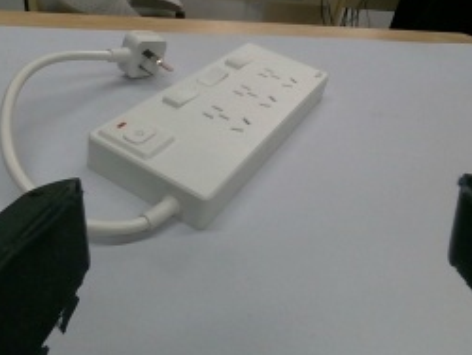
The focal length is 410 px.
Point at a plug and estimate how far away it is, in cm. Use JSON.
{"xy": [146, 42], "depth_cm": 33.0}
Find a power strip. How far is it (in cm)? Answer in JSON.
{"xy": [184, 148], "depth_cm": 25.0}
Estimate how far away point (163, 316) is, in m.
0.190
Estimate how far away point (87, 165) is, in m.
0.257
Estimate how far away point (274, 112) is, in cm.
30.3
